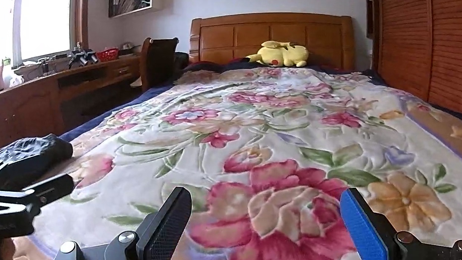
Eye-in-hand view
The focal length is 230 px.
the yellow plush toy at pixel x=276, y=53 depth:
162.7cm.
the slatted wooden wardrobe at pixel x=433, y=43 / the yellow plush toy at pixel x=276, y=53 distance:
110.1cm.
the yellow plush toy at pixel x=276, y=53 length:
37.1cm.
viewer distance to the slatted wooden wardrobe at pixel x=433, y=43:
78.5cm.
